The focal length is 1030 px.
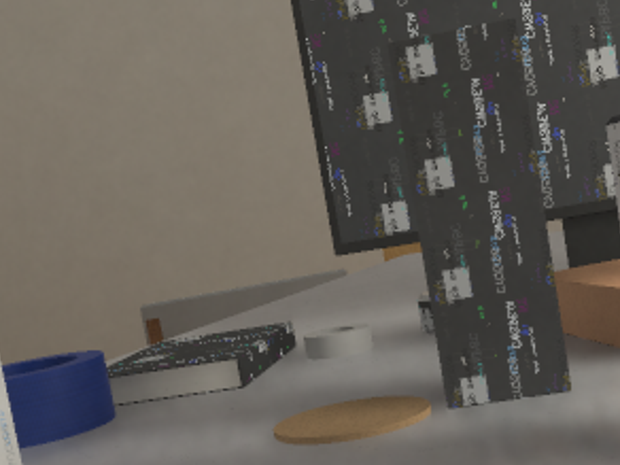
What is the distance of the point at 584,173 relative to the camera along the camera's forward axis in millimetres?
1016

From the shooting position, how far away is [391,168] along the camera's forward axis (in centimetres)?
106.0

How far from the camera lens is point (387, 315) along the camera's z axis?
1096 millimetres

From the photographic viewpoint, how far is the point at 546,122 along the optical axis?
1.022 m

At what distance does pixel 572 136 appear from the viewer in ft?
3.336

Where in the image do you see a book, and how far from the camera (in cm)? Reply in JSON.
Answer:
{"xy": [198, 364], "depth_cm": 78.8}

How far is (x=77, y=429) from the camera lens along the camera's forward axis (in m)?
0.706
